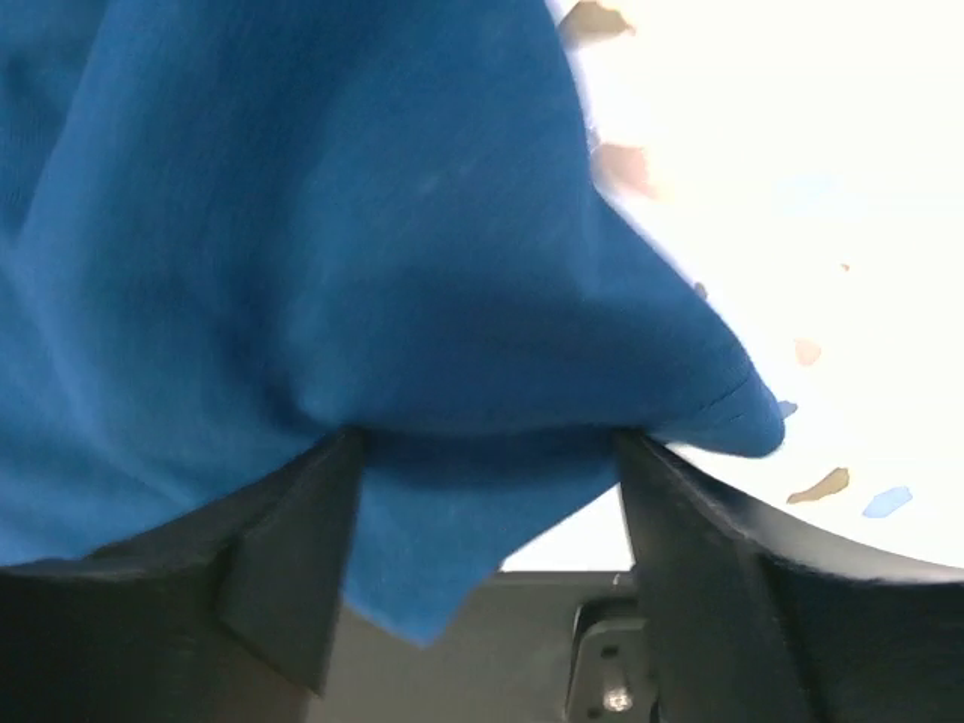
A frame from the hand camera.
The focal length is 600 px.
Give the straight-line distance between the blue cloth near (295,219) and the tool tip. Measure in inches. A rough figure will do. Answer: 3 in.
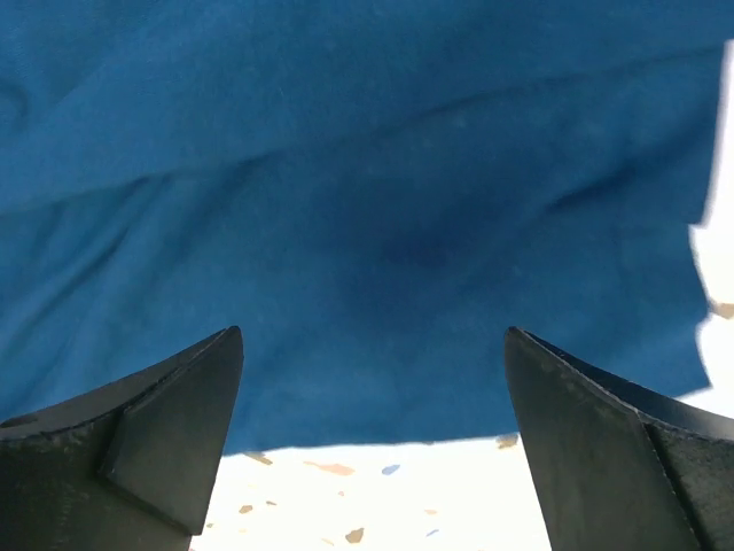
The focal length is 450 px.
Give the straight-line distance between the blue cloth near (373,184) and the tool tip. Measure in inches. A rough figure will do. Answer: 2 in.
